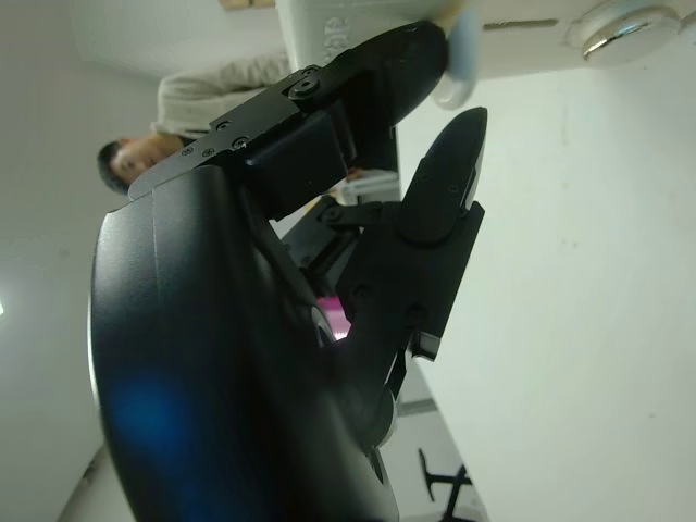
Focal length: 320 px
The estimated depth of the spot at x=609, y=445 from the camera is 220 mm.
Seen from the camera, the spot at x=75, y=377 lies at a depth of 2504 mm.
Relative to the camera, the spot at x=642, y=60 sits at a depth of 142 mm.
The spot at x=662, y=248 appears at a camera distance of 153 mm.
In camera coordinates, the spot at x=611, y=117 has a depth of 165 mm.
